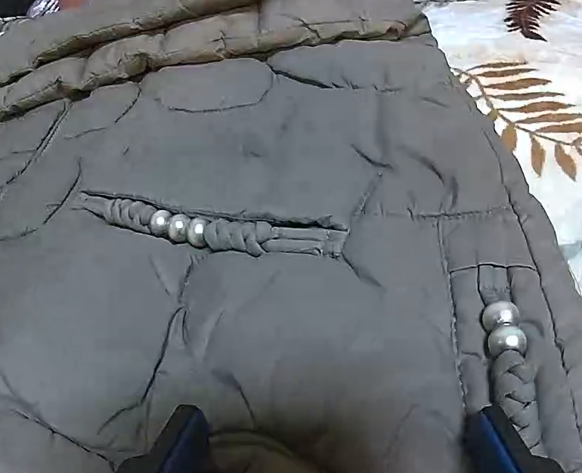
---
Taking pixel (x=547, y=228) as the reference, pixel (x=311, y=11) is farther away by 16.0cm.
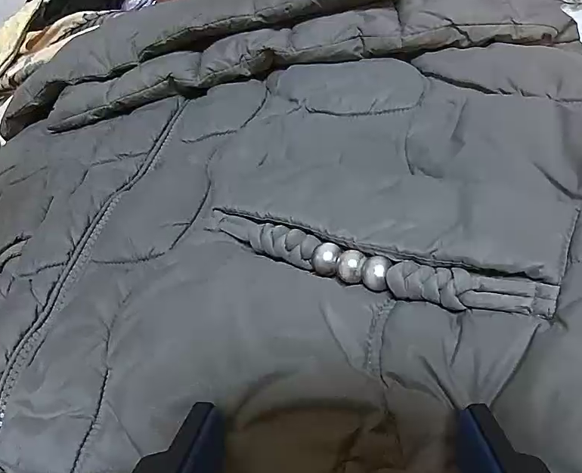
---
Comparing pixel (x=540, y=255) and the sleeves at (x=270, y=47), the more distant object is the sleeves at (x=270, y=47).
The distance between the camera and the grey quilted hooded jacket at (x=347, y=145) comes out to 21.9cm.
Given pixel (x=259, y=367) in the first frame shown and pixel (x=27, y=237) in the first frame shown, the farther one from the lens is pixel (x=27, y=237) in the first frame shown.
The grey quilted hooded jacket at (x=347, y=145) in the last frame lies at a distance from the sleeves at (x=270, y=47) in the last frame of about 12.4cm.
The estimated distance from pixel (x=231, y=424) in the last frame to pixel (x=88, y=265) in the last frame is 11.6cm.
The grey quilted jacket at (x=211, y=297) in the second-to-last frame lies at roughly 16.5cm from the camera.
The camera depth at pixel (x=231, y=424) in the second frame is 12.7cm.
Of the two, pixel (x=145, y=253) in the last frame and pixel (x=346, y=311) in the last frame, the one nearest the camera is pixel (x=346, y=311) in the last frame.
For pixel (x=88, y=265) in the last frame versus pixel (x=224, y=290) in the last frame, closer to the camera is pixel (x=224, y=290) in the last frame.
